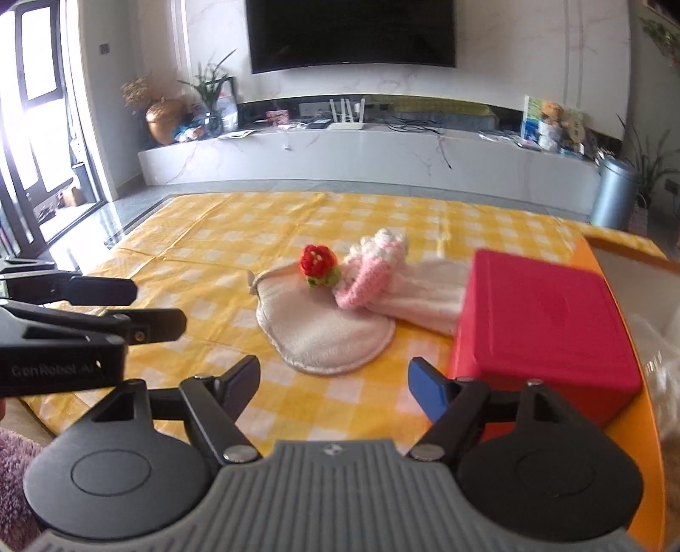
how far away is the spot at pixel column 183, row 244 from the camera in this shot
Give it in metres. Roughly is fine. 0.49m
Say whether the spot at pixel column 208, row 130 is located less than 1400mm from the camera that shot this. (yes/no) No
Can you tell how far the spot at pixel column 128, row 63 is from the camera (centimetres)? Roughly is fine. 165cm
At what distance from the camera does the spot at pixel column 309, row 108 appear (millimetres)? 1756mm
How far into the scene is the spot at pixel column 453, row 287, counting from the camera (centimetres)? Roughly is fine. 30cm
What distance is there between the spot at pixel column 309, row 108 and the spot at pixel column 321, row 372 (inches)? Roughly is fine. 75in
